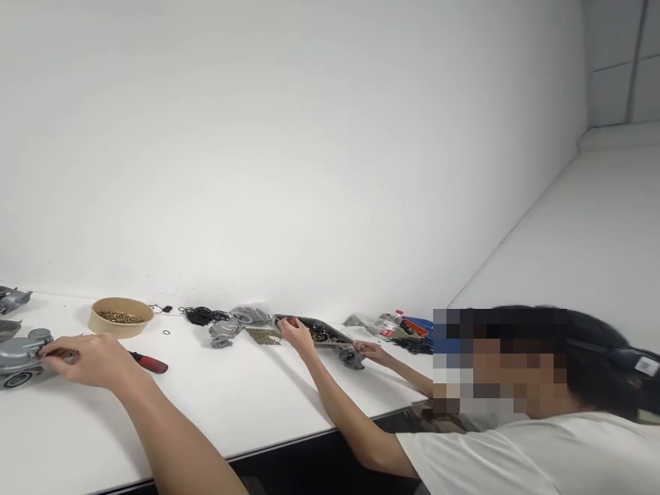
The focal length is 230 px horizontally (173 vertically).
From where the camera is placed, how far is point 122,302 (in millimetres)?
455

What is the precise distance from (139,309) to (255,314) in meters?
0.411

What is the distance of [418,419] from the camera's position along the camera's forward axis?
4.341 feet

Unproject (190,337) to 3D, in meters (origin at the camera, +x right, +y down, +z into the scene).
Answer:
(-0.348, 0.319, 0.519)

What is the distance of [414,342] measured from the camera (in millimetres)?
1629

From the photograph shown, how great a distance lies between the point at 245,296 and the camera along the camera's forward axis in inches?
35.12

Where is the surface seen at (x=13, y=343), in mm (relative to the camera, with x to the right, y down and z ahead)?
(-396, 169, 159)

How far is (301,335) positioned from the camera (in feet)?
2.112

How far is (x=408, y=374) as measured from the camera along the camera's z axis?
0.909m

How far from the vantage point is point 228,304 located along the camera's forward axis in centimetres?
82.3

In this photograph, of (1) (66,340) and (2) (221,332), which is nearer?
(1) (66,340)

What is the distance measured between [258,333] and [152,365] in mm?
435

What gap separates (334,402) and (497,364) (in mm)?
394

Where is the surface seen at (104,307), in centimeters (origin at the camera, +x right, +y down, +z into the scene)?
(-54.6, 20.2, 41.4)

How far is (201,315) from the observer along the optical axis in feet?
1.994

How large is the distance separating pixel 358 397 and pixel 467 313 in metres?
0.423

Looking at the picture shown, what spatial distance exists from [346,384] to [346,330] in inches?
15.52

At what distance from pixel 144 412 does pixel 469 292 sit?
2384 millimetres

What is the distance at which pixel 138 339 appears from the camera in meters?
0.399
